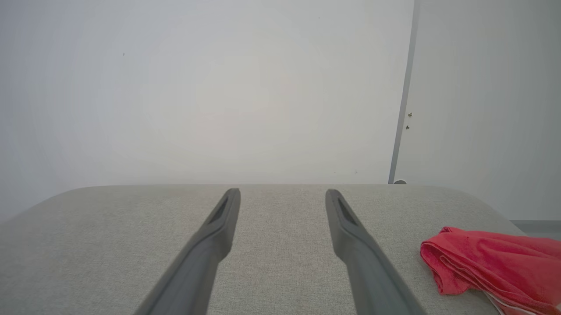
Input: Is the grey cushion at (109, 245) farther from the camera than the garment at (491, 262)?
[A] Yes
[B] No
Output: A
Input: Is point (196, 161) farther from the camera than point (359, 255)?
[A] No
[B] Yes
Output: B
Input: Is point (54, 120) farther from the camera than point (271, 107)?
[A] No
[B] Yes
Output: B
Input: Is point (318, 90) farther from the camera than point (264, 267)?
[A] No
[B] Yes
Output: B
Input: I need the actual distance from the grey cushion at (109, 245) to the garment at (491, 262), not the on-screen one.
[A] 52.1 centimeters
[B] 101.3 centimeters
Output: A
Input: I need to know if point (46, 79) is closer than 30 centimeters to the camera.
[A] No
[B] Yes
Output: A
